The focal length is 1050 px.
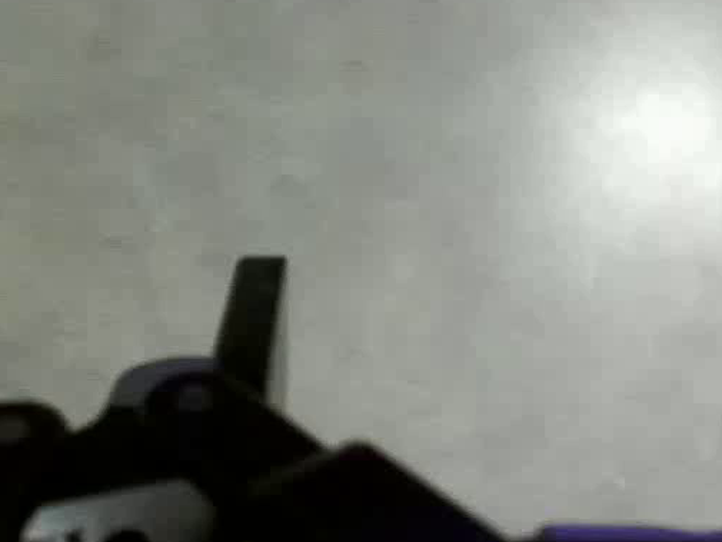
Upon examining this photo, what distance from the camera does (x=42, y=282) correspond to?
2.189ft

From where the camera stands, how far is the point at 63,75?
1.922 ft

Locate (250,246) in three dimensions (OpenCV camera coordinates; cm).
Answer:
(-6.5, -1.5, 62.7)

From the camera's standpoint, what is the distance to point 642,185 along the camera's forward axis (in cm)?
56.4

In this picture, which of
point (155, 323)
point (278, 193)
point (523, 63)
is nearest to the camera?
point (523, 63)

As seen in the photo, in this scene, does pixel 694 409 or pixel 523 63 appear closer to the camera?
pixel 523 63

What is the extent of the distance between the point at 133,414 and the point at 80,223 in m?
0.542

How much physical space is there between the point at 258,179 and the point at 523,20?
0.177 meters

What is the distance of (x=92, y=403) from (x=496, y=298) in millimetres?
286

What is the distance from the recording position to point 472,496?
70.1cm

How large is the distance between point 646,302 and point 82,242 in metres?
0.338

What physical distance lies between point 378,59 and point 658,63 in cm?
14.5

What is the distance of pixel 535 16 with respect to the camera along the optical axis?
0.524 metres

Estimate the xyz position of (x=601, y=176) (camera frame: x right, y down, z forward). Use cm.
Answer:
(13.1, -5.2, 56.5)

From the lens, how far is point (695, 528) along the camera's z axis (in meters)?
0.684

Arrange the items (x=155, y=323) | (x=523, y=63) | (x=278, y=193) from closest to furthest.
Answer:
1. (x=523, y=63)
2. (x=278, y=193)
3. (x=155, y=323)

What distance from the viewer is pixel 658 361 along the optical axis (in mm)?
622

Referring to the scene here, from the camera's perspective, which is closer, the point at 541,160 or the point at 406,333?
the point at 541,160

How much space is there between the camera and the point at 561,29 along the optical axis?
1.724ft

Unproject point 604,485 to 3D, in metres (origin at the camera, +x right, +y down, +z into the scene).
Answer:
(0.155, 0.135, 0.677)

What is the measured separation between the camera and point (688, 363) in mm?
619

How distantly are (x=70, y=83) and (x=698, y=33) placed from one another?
34.1 cm

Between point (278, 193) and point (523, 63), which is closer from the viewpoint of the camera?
point (523, 63)
